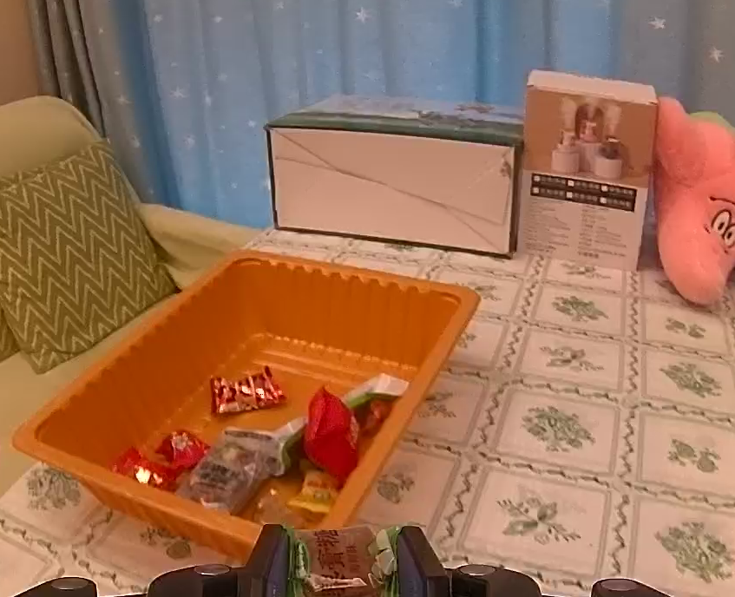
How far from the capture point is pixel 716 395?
0.453 m

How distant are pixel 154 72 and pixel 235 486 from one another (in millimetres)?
1273

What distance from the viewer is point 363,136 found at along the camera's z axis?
66.8cm

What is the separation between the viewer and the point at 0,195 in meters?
1.102

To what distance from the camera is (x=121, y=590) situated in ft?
1.041

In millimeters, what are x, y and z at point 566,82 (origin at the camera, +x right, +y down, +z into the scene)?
(202, -225, 621)

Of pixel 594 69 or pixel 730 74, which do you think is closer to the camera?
pixel 730 74

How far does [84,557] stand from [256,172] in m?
1.074

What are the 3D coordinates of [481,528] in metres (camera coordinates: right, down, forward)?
(0.068, 0.133, 0.359)

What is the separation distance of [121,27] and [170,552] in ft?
4.272

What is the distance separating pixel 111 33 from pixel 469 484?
4.335ft

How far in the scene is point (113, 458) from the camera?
40.1 cm

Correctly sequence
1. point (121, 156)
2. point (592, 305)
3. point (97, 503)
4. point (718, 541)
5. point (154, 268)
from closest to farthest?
point (718, 541) < point (97, 503) < point (592, 305) < point (154, 268) < point (121, 156)

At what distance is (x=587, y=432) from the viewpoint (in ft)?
1.407

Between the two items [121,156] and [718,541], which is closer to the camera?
[718,541]

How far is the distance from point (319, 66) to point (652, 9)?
1.899 ft

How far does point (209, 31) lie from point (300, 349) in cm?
95.6

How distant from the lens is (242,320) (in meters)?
0.536

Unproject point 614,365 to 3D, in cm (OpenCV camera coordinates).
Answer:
(19.8, 5.0, 49.3)

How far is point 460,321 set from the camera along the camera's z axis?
1.458ft

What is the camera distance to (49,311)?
1122 millimetres

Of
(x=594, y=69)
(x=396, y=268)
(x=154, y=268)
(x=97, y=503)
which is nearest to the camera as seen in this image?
(x=97, y=503)

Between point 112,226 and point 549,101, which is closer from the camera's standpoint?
point 549,101
